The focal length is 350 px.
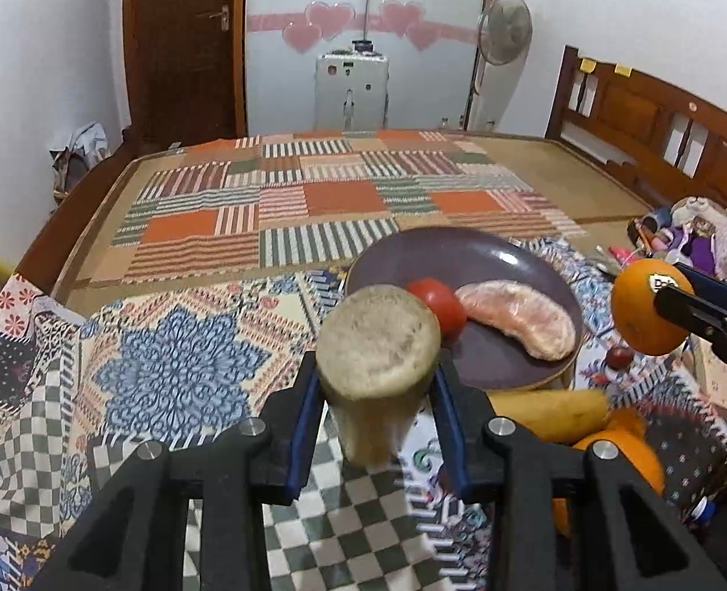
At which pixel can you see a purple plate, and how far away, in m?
[435, 251], 0.326 m

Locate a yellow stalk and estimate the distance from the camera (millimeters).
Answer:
[378, 360], 95 millimeters

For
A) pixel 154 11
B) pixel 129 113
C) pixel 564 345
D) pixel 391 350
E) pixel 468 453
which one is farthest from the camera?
pixel 129 113

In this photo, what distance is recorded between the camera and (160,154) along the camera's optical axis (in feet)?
3.461

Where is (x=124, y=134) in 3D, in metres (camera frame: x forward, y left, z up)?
(0.953, 0.873, 0.557)

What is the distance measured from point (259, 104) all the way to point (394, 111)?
0.845 meters

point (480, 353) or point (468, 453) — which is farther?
point (480, 353)

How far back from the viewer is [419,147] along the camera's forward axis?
1138mm

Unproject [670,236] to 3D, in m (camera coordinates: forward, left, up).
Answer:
(0.735, -0.905, 0.156)

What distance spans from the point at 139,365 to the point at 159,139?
2.715 metres

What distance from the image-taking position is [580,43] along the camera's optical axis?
110.9cm

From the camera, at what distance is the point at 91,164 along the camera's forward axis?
1.234m

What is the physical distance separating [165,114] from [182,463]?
9.311 ft

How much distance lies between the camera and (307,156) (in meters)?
1.016

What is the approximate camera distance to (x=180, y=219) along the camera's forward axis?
72.9 centimetres

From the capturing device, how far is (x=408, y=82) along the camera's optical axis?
1.881 meters

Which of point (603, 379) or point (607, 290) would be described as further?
point (607, 290)

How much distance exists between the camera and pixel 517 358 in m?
0.234

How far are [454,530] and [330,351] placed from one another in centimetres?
13.9
